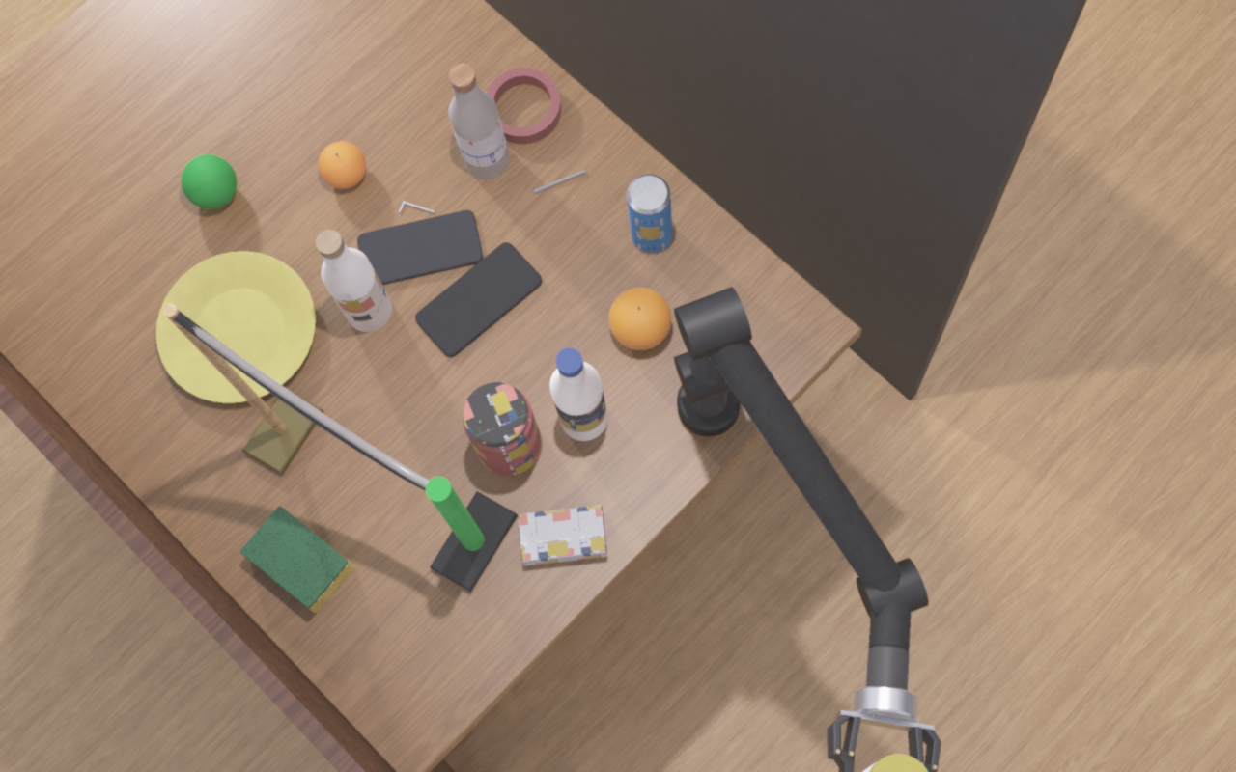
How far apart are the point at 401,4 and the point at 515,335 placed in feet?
1.665

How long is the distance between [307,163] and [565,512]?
1.958ft

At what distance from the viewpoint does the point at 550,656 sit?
277.8 centimetres

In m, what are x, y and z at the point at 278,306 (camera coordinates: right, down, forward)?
(-0.436, -0.102, 2.066)

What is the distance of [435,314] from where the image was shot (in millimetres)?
2047

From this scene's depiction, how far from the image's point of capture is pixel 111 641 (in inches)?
111.28

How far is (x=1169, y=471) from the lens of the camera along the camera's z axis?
2818mm

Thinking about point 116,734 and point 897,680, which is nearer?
point 897,680

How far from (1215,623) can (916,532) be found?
521 mm

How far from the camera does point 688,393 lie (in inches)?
72.89

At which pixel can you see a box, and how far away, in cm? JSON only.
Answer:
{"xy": [562, 535], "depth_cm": 193.3}

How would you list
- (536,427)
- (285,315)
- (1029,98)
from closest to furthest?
(1029,98) → (536,427) → (285,315)

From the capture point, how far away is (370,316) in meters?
2.004

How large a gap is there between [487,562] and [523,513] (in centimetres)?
7.3

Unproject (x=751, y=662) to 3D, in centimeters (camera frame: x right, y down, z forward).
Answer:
(22.9, 47.4, 275.8)

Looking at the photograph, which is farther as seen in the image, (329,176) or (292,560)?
(329,176)

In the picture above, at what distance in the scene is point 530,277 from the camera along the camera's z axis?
205.5cm

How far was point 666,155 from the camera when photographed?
113.59 inches
